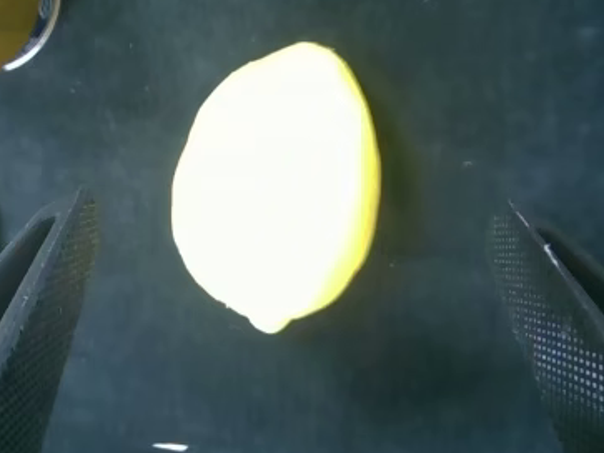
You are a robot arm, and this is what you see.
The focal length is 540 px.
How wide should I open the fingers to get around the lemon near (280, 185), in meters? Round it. The breadth of the lemon near (280, 185) is about 0.07 meters.
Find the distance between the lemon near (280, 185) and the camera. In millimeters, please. The lemon near (280, 185) lies at roughly 155 millimeters from the camera.
